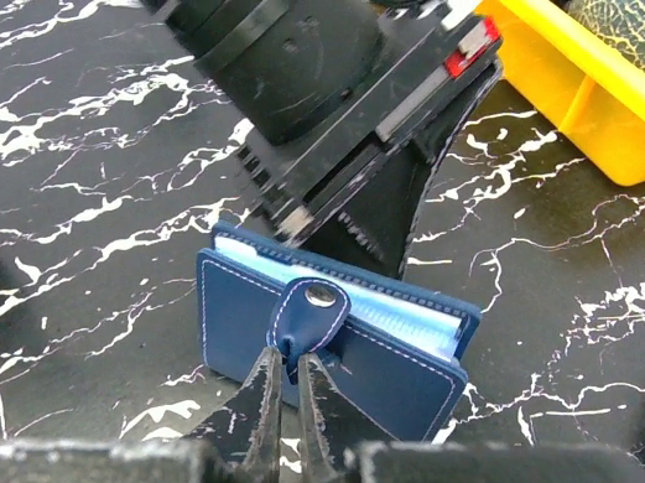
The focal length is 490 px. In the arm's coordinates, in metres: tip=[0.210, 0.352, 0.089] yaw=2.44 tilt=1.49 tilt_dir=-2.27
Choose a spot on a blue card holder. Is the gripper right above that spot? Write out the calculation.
Blue card holder: pixel (393, 339)
Where the gripper would land: (291, 365)
Gap right in the image ≈ 0.031 m
Gap up in the image ≈ 0.007 m
Image right, in the arm's axes = (cos(yaw), sin(yaw)) = (cos(2.44), sin(2.44)) = (-0.764, 0.645)
Image up, in the arm's axes = (-sin(yaw), cos(yaw)) = (-0.645, -0.764)
Move = gap right × image right + gap up × image up = 0.031 × (-0.764, 0.645) + 0.007 × (-0.645, -0.764) = (-0.028, 0.015) m
New position = tip + move = (0.210, 0.352) + (-0.028, 0.015) = (0.182, 0.367) m
Distance to move = √((-0.028)² + 0.015²) = 0.032 m
Lined up (within 0.02 m)? 0.032 ≥ 0.02, so no
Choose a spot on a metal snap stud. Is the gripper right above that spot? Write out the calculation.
Metal snap stud: pixel (321, 296)
Where the gripper would land: (291, 365)
Gap right in the image ≈ 0.009 m
Gap up in the image ≈ 0.014 m
Image right, in the arm's axes = (cos(yaw), sin(yaw)) = (cos(2.44), sin(2.44)) = (-0.764, 0.645)
Image up, in the arm's axes = (-sin(yaw), cos(yaw)) = (-0.645, -0.764)
Move = gap right × image right + gap up × image up = 0.009 × (-0.764, 0.645) + 0.014 × (-0.645, -0.764) = (-0.016, -0.005) m
New position = tip + move = (0.210, 0.352) + (-0.016, -0.005) = (0.194, 0.347) m
Distance to move = √((-0.016)² + (-0.005)²) = 0.017 m
Lined up (within 0.02 m)? 0.017 < 0.02, so yes
